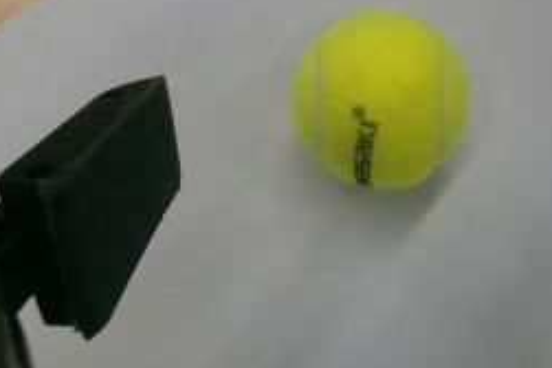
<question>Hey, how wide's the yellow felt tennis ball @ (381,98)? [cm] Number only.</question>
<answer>6.2</answer>
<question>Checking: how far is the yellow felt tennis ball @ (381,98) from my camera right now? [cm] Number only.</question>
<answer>15.2</answer>
